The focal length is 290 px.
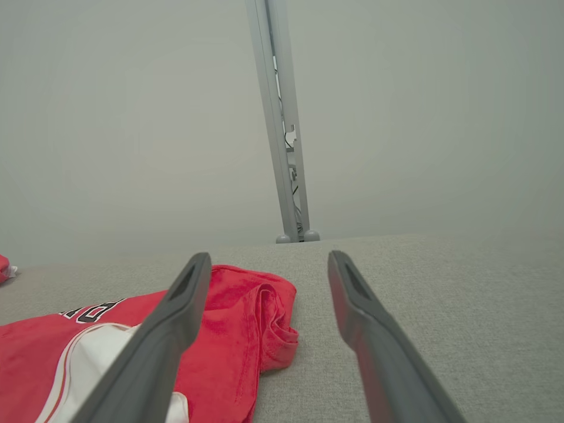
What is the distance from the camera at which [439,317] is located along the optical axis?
25.8 cm

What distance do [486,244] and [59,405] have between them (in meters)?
0.477

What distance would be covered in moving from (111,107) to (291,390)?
69.0cm

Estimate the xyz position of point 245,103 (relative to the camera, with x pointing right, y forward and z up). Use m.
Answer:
(-0.078, 0.628, 0.229)

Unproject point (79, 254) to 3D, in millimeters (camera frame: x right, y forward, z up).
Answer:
(-598, 805, -124)

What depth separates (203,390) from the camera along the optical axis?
20.2 centimetres

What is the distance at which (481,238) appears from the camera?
1.265ft

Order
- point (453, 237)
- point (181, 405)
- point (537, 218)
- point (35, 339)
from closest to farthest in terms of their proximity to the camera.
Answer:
point (181, 405) → point (35, 339) → point (453, 237) → point (537, 218)

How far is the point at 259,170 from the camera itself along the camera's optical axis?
68.1 centimetres

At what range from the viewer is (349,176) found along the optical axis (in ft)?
2.226

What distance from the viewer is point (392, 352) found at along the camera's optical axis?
6.7 centimetres

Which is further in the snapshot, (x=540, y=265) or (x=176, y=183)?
(x=176, y=183)

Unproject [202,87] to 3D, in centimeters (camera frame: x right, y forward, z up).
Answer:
(-16.9, 62.0, 26.0)

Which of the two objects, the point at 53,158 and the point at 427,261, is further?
the point at 53,158

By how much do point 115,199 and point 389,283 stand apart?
696 mm

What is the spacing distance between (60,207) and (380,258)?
0.823 meters

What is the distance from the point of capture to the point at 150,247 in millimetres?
777

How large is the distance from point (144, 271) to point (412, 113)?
58.5cm

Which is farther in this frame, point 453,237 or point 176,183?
point 176,183

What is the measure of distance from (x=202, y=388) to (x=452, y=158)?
65.5 centimetres

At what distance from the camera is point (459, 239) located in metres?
0.389

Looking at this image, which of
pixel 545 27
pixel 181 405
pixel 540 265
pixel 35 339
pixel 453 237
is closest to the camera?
pixel 181 405

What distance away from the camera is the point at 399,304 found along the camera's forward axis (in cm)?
27.8
